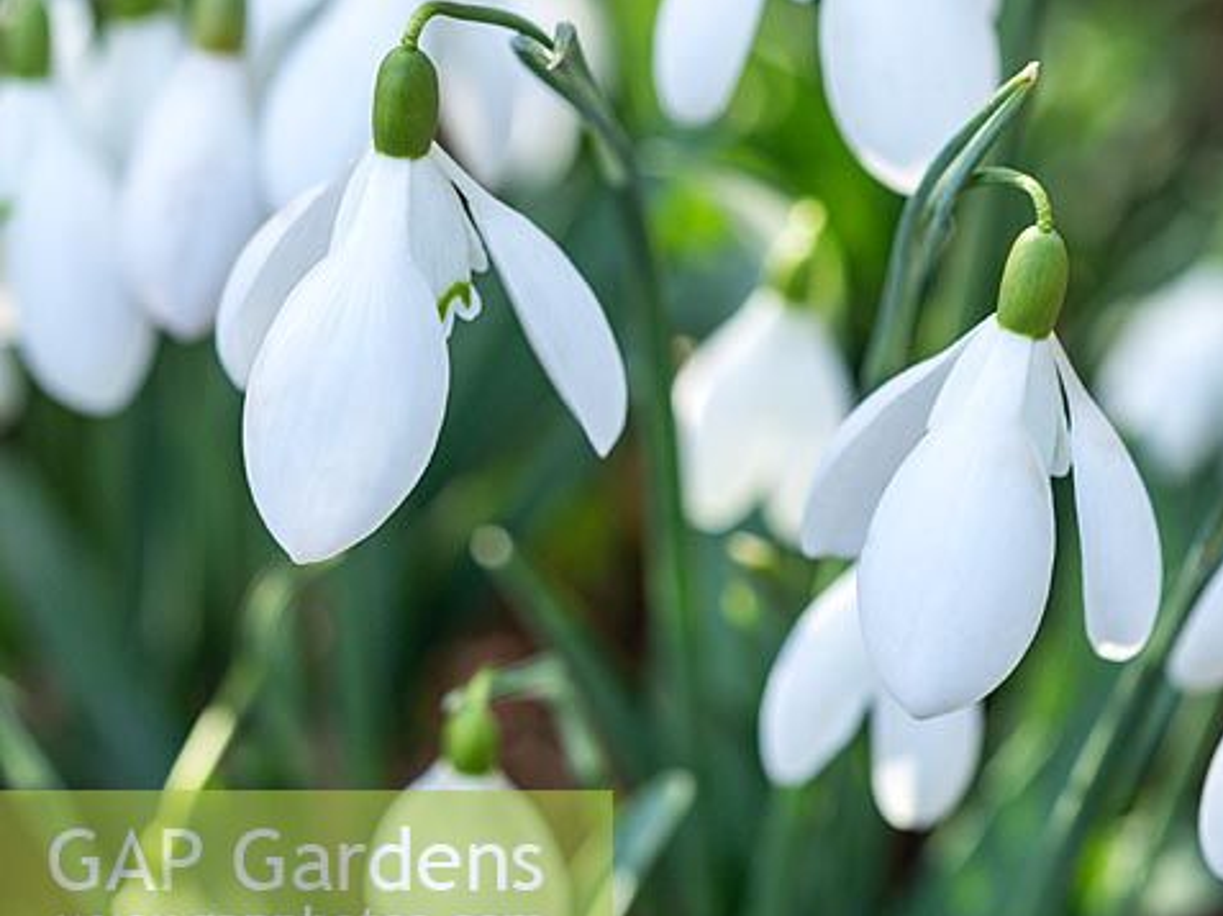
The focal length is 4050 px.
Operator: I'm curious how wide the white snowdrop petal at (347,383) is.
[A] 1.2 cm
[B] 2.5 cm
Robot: A
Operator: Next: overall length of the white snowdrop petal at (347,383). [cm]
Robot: 2.6 cm
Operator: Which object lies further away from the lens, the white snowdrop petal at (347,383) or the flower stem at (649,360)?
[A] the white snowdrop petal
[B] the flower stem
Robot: B
